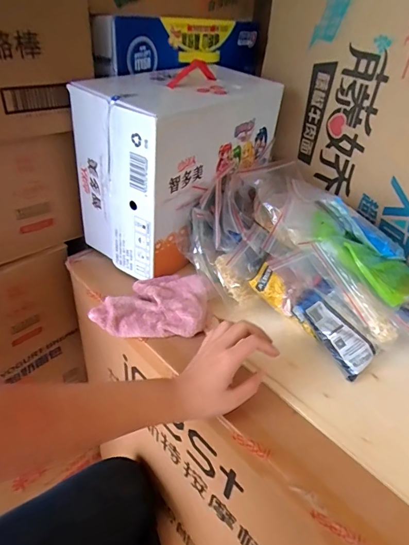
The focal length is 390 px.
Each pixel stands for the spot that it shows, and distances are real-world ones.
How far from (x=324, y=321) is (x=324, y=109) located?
0.39m

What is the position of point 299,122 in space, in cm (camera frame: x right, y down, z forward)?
(18.4, -29.1, 75.3)

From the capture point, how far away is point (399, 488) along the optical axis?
41.6 cm

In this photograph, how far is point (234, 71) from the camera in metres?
0.86

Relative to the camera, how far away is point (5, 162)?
56.0 cm

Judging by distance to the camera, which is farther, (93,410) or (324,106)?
(324,106)

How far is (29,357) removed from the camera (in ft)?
2.58

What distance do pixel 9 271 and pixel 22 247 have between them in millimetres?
47

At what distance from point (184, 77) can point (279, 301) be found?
37.4 cm

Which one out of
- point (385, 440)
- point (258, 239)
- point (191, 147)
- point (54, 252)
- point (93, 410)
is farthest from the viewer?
point (54, 252)

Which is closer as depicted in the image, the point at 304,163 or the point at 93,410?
the point at 93,410

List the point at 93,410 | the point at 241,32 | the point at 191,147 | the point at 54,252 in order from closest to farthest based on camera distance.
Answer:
the point at 93,410 → the point at 191,147 → the point at 54,252 → the point at 241,32

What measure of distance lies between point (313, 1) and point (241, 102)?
8.39 inches

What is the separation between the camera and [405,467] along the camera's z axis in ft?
1.42

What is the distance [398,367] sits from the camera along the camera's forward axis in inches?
21.83

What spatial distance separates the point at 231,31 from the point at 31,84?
45.6cm

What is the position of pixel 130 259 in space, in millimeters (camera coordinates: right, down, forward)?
(-123, -22, 638)

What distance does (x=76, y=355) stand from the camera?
2.828 ft

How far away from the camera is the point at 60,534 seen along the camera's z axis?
1.700 ft

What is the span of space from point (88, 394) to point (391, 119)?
58.1 centimetres

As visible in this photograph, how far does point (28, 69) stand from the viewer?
468mm

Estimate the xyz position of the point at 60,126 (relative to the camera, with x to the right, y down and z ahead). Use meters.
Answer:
(-0.222, -0.225, 0.595)

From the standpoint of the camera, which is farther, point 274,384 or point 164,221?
point 164,221
